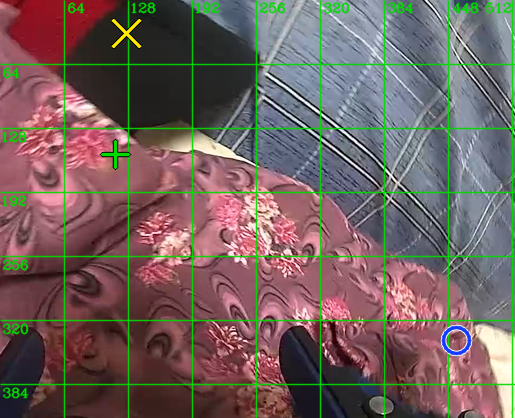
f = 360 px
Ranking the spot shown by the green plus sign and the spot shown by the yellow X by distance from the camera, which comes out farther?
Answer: The spot shown by the yellow X.
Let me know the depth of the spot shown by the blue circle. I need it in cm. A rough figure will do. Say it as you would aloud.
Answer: Thirty-one centimetres.
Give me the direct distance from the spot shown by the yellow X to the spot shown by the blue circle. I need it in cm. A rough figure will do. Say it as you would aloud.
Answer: Thirty-eight centimetres.
